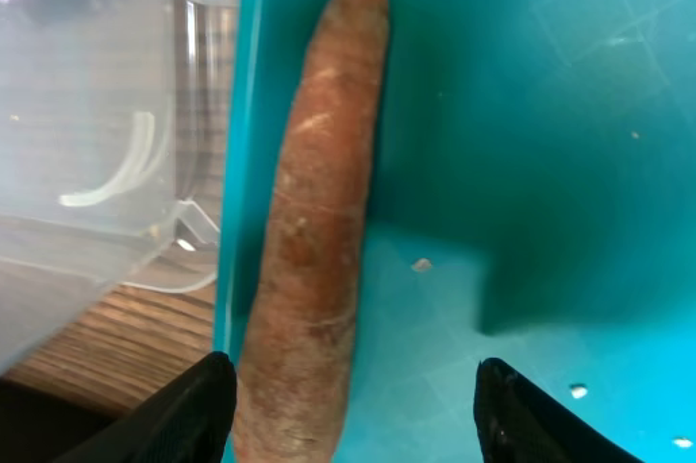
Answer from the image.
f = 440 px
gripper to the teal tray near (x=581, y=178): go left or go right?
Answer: right
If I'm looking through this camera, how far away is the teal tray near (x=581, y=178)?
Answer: 9.2 centimeters
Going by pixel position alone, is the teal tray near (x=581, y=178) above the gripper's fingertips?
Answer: yes
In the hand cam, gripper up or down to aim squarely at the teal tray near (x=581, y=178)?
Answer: up
